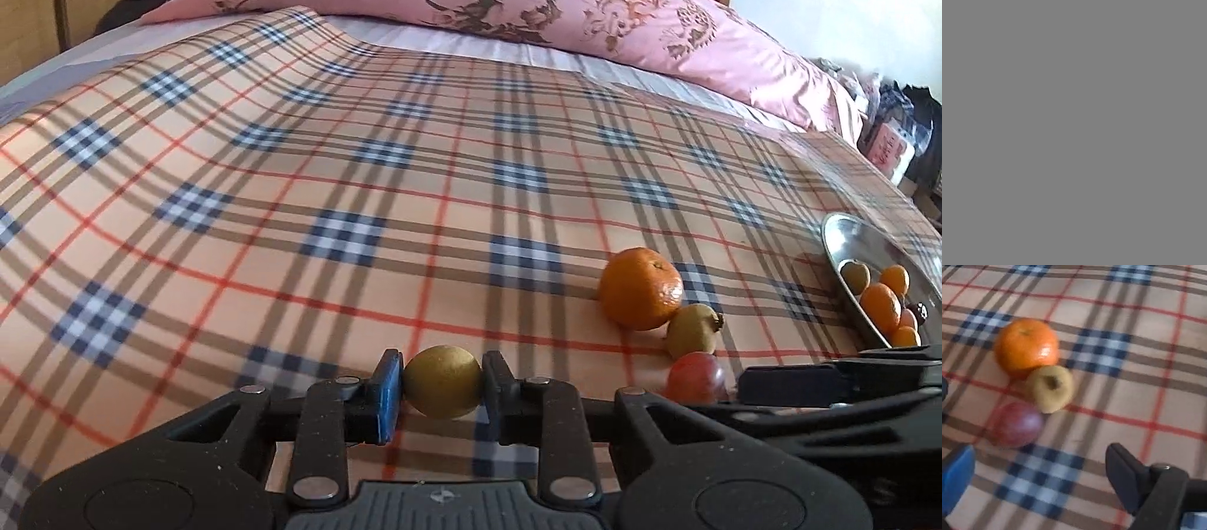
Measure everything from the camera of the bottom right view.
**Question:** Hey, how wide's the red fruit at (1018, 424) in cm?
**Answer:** 2.9cm.

